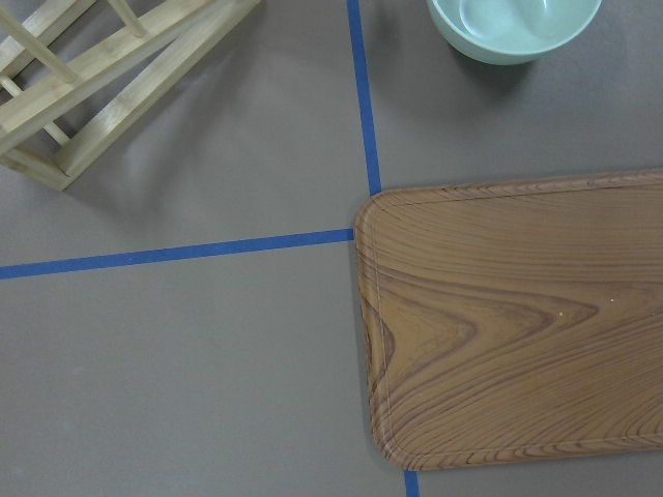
Pixel (500, 24) and the wooden rack near (113, 74) sit about 0.311 meters from each other.
The camera is separated from pixel (132, 457) by 0.376 meters.
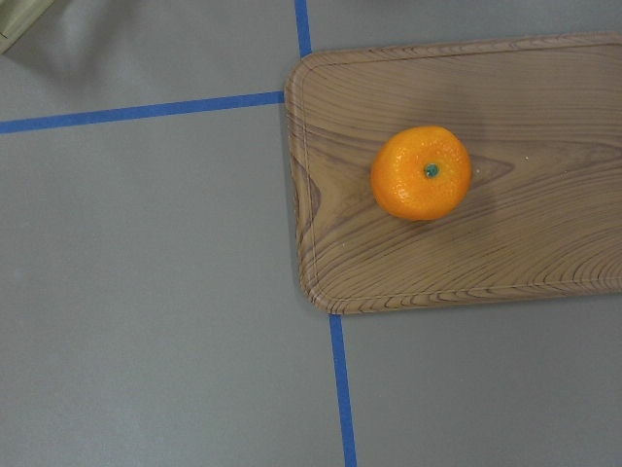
Pixel (478, 363) and pixel (150, 120) sit about 0.347 meters from each other.
The camera is separated from the orange near (422, 171) by 0.322 meters.
